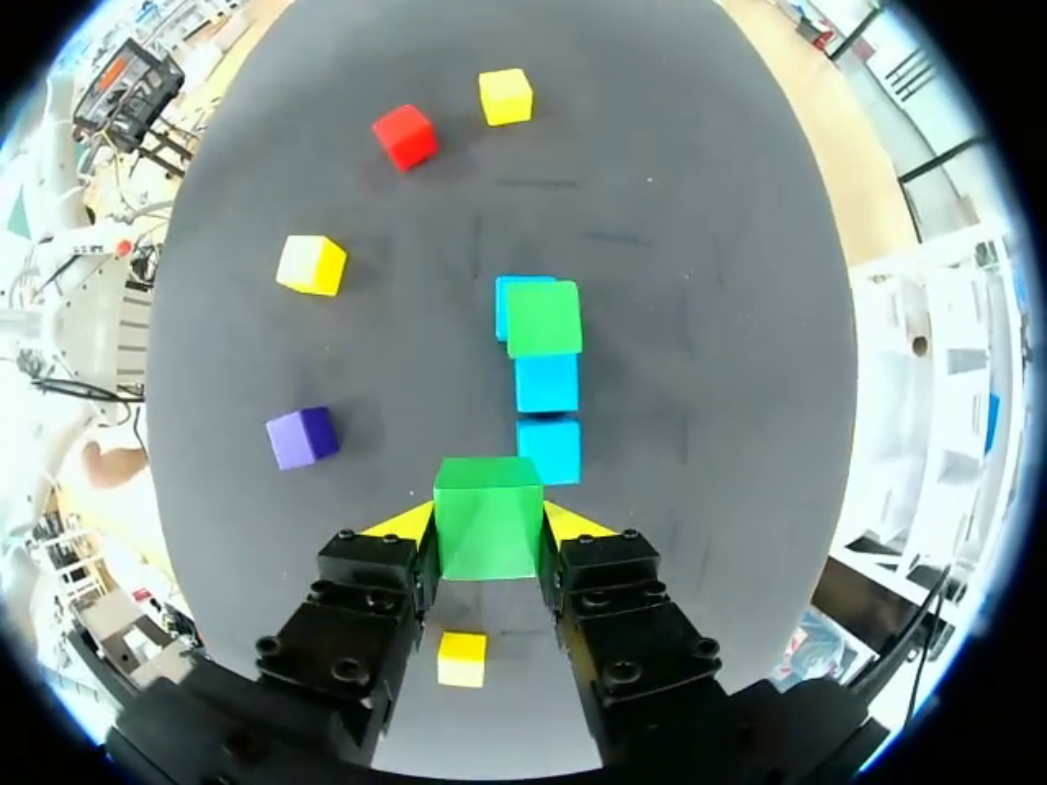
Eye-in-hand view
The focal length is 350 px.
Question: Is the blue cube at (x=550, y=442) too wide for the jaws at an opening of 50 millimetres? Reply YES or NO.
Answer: NO

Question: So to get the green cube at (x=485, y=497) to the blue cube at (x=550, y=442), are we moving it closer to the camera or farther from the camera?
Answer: farther

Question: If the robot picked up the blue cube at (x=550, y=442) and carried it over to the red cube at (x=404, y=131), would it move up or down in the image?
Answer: up

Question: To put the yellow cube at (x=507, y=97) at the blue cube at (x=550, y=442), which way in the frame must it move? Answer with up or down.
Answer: down

